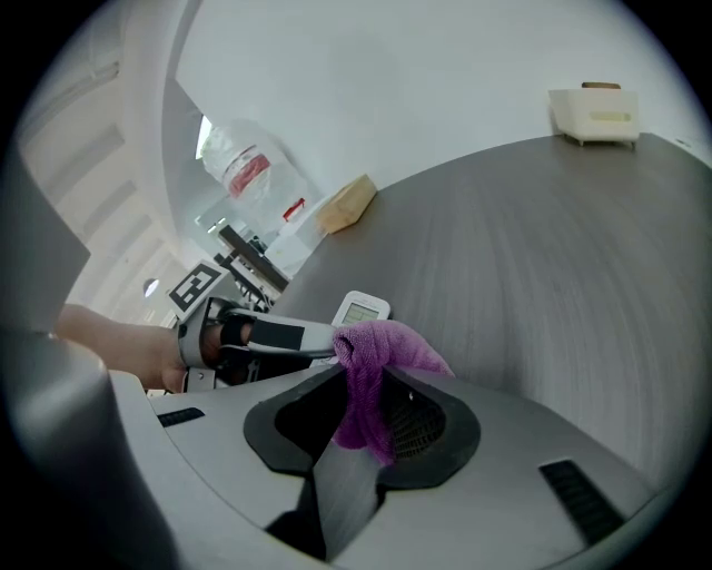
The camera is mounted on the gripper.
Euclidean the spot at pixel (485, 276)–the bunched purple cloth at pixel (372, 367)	13.6 cm
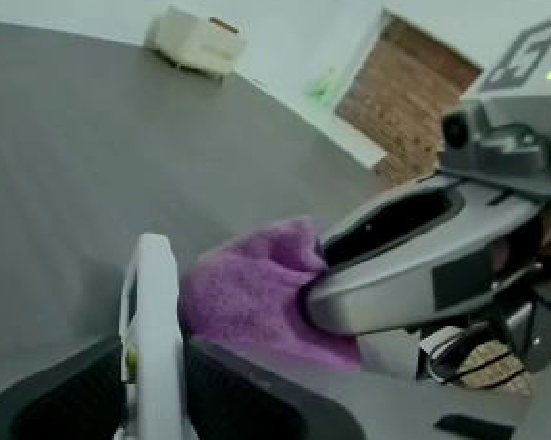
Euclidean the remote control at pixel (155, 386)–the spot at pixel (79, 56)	50.7 cm
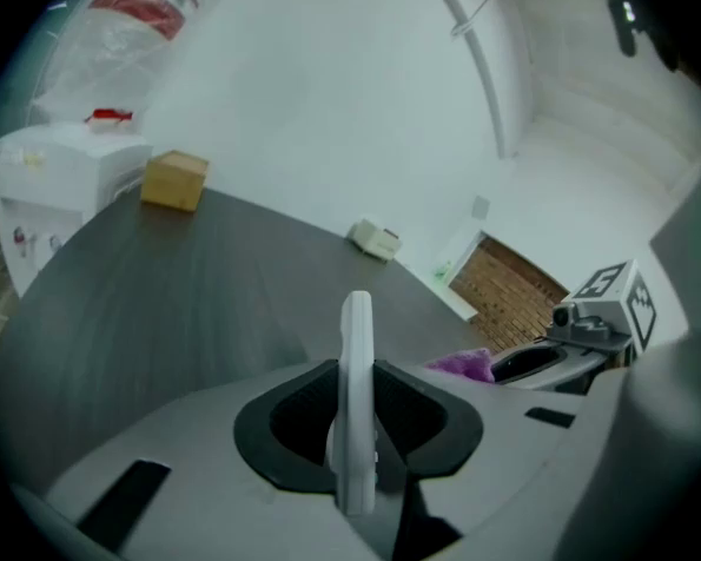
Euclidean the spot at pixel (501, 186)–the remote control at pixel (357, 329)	209.7 cm
